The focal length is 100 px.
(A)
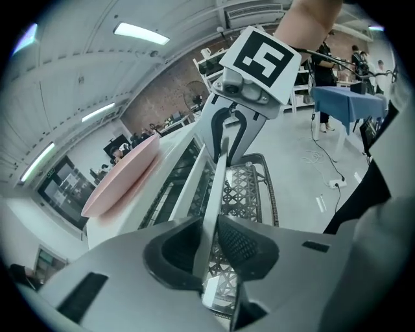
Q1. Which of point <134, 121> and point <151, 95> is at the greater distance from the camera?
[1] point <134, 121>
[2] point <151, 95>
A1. 1

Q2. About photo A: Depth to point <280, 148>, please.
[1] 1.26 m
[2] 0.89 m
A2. 1

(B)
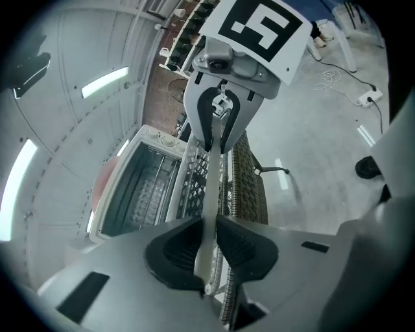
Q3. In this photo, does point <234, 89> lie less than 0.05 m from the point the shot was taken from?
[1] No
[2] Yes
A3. 1

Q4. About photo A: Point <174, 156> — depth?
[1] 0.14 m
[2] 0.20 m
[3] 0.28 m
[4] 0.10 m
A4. 2

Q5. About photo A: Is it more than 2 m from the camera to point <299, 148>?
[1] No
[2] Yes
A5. 1

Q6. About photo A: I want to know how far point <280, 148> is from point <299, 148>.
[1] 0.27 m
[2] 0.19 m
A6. 1

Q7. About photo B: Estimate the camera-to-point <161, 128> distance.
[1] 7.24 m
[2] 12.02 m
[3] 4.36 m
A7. 3

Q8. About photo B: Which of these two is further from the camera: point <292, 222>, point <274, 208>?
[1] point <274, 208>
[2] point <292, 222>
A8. 1

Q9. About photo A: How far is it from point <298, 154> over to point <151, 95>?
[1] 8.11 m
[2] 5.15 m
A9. 2

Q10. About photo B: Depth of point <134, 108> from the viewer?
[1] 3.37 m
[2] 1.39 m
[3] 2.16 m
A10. 1

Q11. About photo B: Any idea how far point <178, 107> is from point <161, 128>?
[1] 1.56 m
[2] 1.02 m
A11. 1

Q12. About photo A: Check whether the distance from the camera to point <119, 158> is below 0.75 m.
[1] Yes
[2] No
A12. 2

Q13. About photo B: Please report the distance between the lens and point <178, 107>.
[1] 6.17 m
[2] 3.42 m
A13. 2

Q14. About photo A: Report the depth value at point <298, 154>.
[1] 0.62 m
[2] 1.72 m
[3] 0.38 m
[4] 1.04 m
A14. 4

